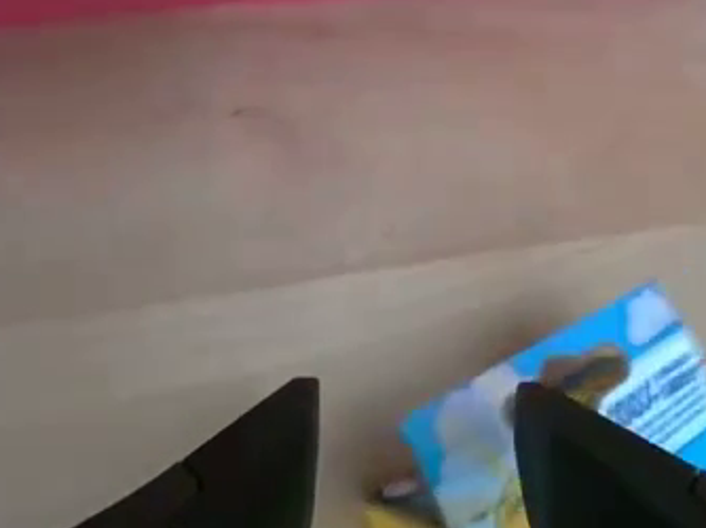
The box at (624, 360) appears at a camera distance of 0.11 meters.
To grasp the box at (624, 360), the jaws have to slide right.
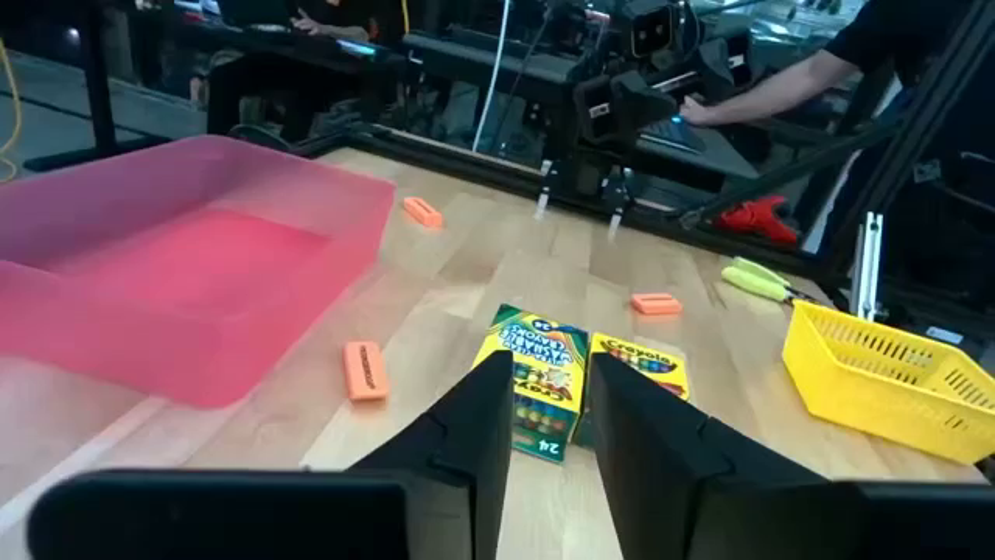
The box at (548, 343) appears at a camera distance of 0.36 meters.
To grasp the pink tray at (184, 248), the jaws have to slide left.
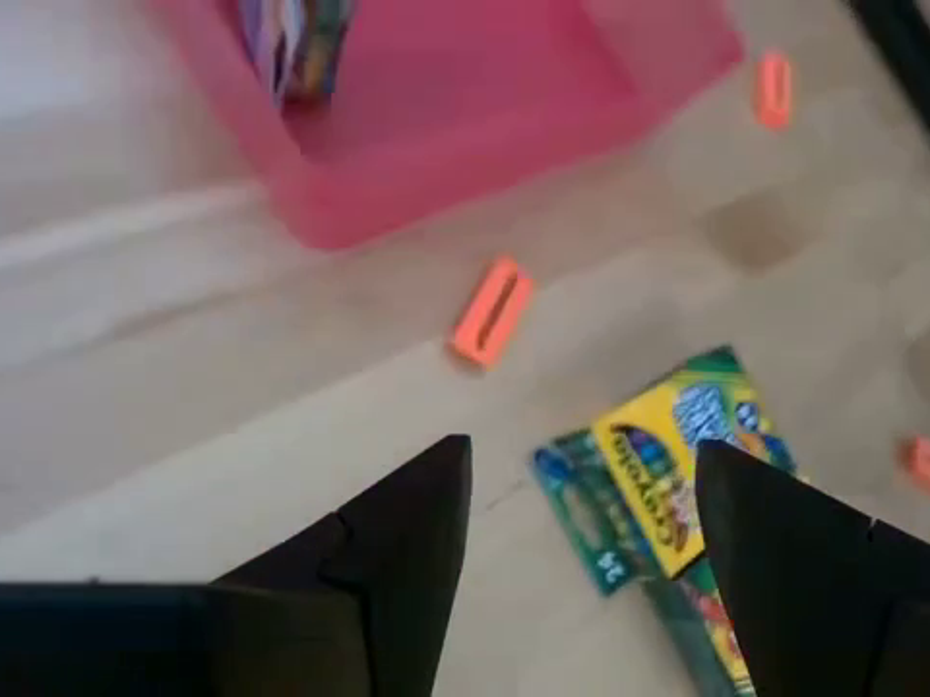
The pink tray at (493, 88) appears at a camera distance of 0.34 meters.
To grasp the pink tray, the jaws have to slide left.
